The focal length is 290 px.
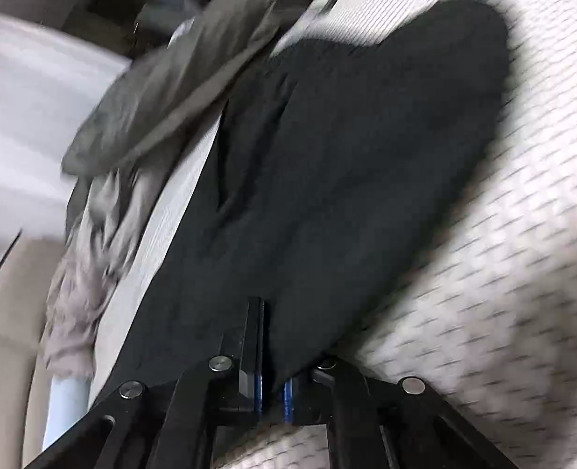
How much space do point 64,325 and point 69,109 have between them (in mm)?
1467

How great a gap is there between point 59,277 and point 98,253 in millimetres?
473

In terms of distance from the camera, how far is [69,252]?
3.354 feet

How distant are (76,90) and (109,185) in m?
1.320

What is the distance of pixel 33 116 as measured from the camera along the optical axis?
1267 millimetres

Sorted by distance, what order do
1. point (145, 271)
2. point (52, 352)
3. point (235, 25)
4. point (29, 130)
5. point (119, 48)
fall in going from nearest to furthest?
point (235, 25) → point (145, 271) → point (52, 352) → point (29, 130) → point (119, 48)

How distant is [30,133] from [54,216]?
691mm

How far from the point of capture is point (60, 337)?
0.789 metres

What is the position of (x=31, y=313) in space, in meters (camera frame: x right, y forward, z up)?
(-1.528, 1.165, -0.485)

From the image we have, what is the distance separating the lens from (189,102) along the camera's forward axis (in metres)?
0.553

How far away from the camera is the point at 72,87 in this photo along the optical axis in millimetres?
1299

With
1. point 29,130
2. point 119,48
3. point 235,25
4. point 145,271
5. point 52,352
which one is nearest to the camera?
point 235,25

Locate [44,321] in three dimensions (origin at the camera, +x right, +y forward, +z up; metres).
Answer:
(-1.434, 1.196, -0.527)

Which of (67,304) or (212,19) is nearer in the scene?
(212,19)

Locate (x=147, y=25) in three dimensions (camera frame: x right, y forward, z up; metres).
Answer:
(-1.706, 2.589, 2.641)

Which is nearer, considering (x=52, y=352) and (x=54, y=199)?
(x=52, y=352)

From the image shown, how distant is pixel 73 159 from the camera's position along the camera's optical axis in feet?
2.806

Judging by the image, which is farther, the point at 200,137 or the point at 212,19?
the point at 200,137

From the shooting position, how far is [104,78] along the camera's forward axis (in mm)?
1381

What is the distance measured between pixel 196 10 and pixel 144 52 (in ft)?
2.945

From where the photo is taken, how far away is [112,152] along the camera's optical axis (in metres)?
0.651

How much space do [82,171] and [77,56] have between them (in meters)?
1.156

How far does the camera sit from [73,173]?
92.2 cm
